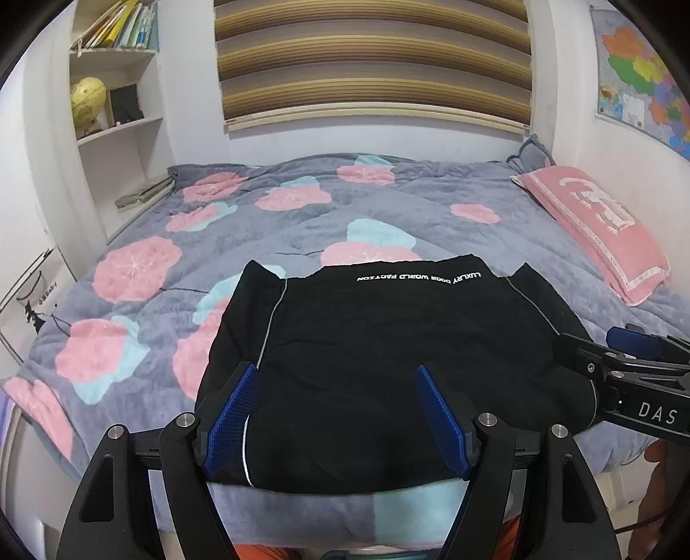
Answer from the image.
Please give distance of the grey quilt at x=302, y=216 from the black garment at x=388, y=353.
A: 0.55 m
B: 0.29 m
A: 0.55 m
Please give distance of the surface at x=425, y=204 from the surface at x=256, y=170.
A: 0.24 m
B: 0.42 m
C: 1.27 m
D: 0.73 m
D: 0.73 m
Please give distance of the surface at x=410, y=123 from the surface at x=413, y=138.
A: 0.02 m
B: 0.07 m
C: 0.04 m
B: 0.07 m
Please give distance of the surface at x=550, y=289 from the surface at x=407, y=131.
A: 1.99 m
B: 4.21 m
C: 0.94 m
C: 0.94 m
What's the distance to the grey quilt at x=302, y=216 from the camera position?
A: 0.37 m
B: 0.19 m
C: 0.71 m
C: 0.71 m
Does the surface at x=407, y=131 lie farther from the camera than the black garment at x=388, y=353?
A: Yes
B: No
A: Yes
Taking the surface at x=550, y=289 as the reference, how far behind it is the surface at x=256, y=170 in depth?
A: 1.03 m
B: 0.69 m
B: 0.69 m
